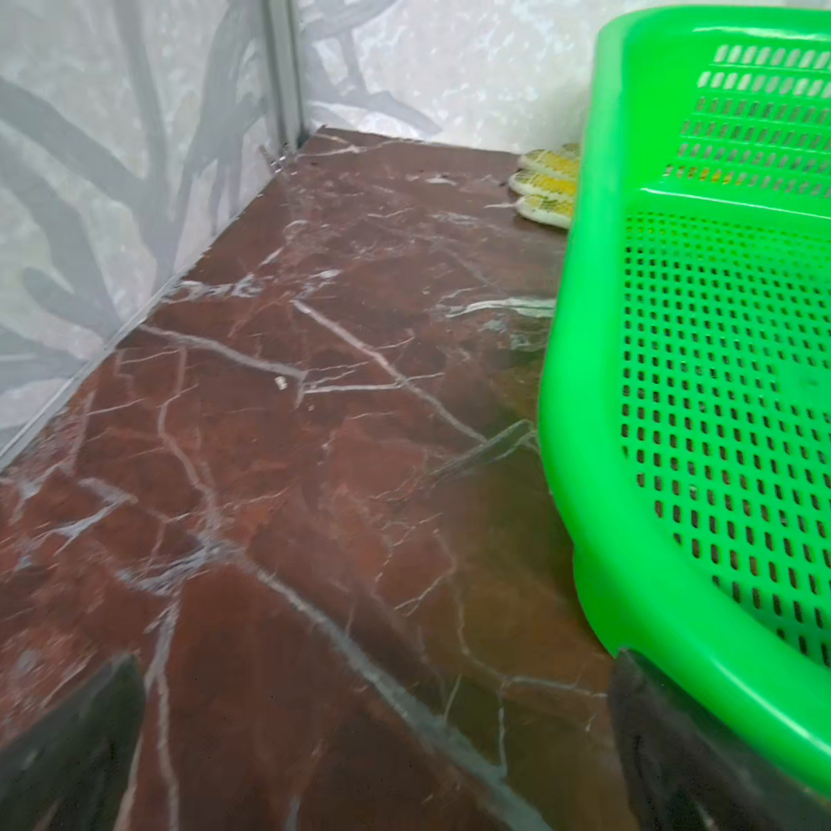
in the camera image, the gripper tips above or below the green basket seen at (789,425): below
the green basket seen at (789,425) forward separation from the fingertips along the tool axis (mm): 120
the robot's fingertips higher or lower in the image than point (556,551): lower
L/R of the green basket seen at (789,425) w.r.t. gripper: right
